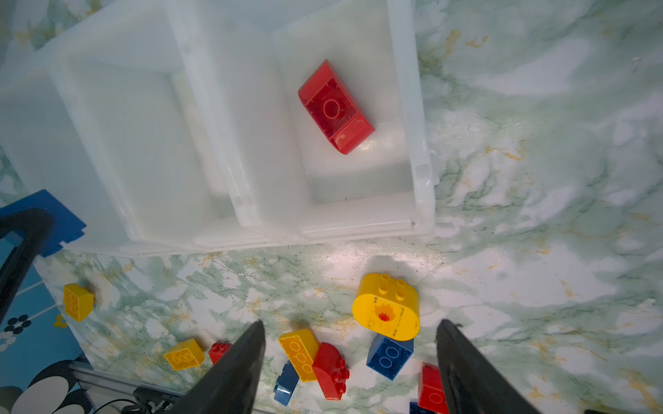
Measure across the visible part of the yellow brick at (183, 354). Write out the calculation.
Actual size ≈ 4.0 cm
Edges: (177, 344), (192, 367)
Size in the image = √((192 - 177)² + (367 - 344)²) = 27 px
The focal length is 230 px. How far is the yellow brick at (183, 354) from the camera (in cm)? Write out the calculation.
Depth = focal length · actual size / size in the image = 230 · 4.0 / 27 = 34.1 cm
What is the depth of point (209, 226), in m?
0.247
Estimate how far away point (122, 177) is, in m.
0.184
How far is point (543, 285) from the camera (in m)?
0.198
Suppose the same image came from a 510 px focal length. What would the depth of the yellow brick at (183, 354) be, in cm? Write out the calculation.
Depth = focal length · actual size / size in the image = 510 · 4.0 / 27 = 75.6 cm
